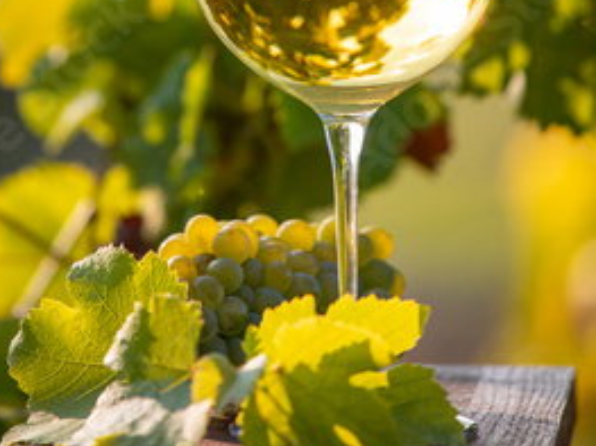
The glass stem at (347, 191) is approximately 0.7 centimeters in width.
